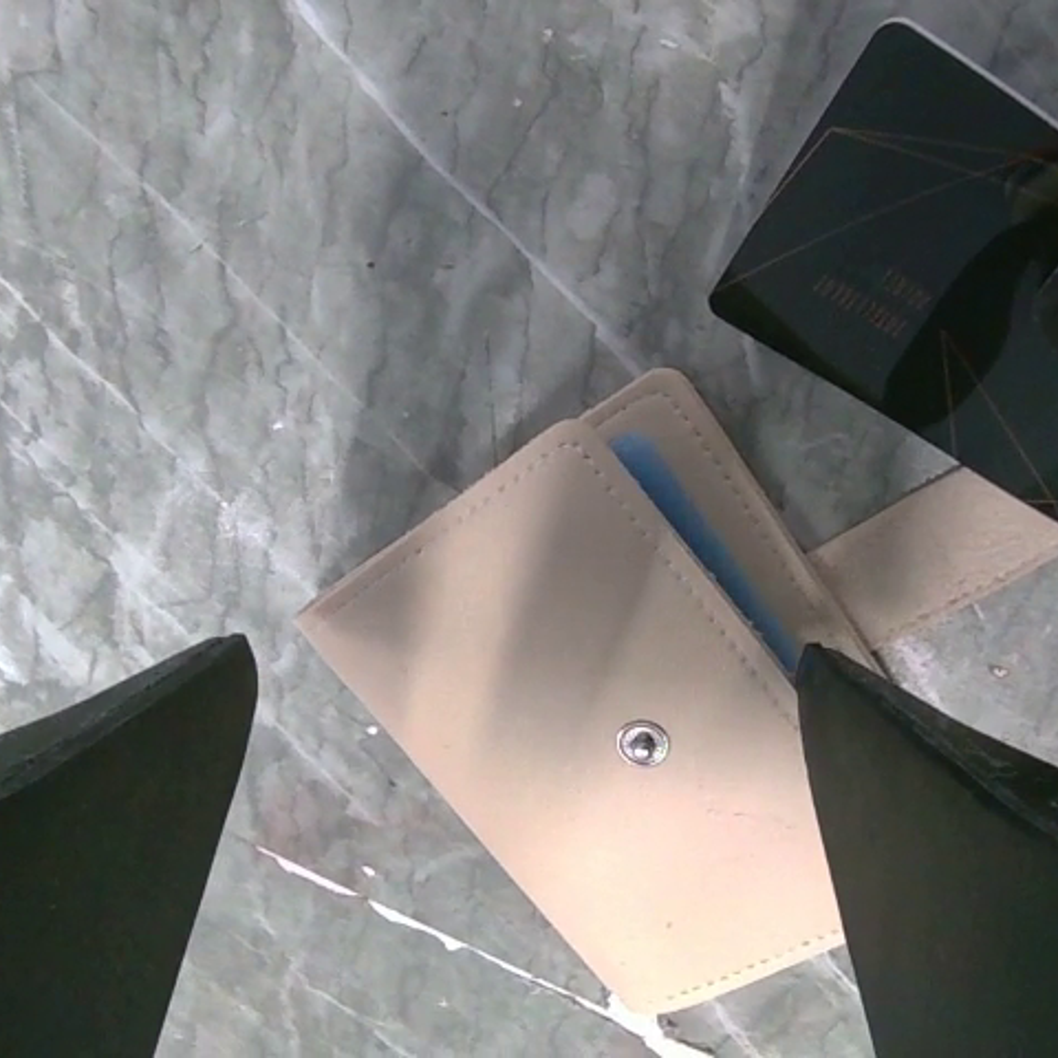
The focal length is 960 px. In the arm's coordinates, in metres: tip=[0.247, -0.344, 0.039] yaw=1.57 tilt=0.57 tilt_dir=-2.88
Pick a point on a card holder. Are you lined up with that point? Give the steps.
Card holder: pixel (536, 629)
Where the gripper would land: (540, 614)
Offset right in the picture: about -0.001 m
Offset up in the picture: about -0.003 m
Picture right, in the arm's axes = (cos(yaw), sin(yaw)) = (cos(1.57), sin(1.57)) = (0.001, 1.000)
Picture up, in the arm's axes = (-sin(yaw), cos(yaw)) = (-1.000, 0.001)
Move = offset right * picture right + offset up * picture up = -0.001 * (0.001, 1.000) + (-0.003) * (-1.000, 0.001) = (0.003, -0.001) m
Goal = tip + move = (0.247, -0.344) + (0.003, -0.001) = (0.250, -0.345) m
Distance to move = sqrt(0.003^2 + (-0.001)^2) = 0.003 m
Lined up (within 0.02 m)? 0.003 < 0.02, so yes
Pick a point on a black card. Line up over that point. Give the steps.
Black card: pixel (940, 197)
Where the gripper would land: (540, 614)
Offset right in the picture: about 0.054 m
Offset up in the picture: about 0.067 m
Picture right, in the arm's axes = (cos(yaw), sin(yaw)) = (cos(1.57), sin(1.57)) = (0.001, 1.000)
Picture up, in the arm's axes = (-sin(yaw), cos(yaw)) = (-1.000, 0.001)
Move = offset right * picture right + offset up * picture up = 0.054 * (0.001, 1.000) + 0.067 * (-1.000, 0.001) = (-0.067, 0.054) m
Goal = tip + move = (0.247, -0.344) + (-0.067, 0.054) = (0.180, -0.290) m
Distance to move = sqrt((-0.067)^2 + 0.054^2) = 0.086 m
Already lined up (within 0.02 m)? 0.086 >= 0.02, so no
